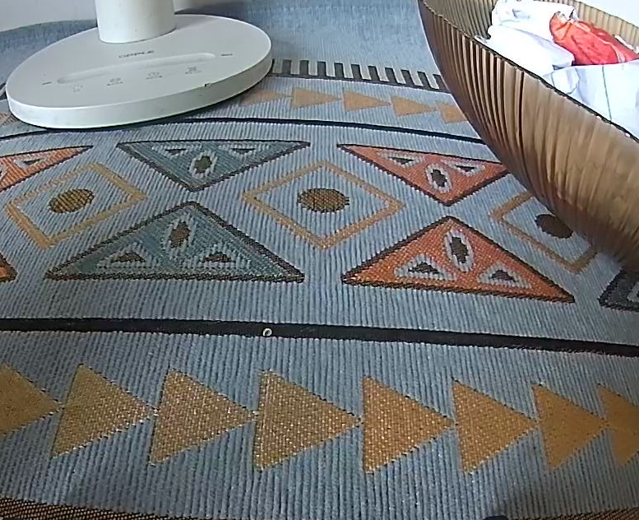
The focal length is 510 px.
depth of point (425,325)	0.154 m.
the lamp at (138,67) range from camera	0.252 m.
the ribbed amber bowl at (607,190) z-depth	0.134 m.
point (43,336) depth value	0.137 m.
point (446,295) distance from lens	0.164 m.
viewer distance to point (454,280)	0.170 m.
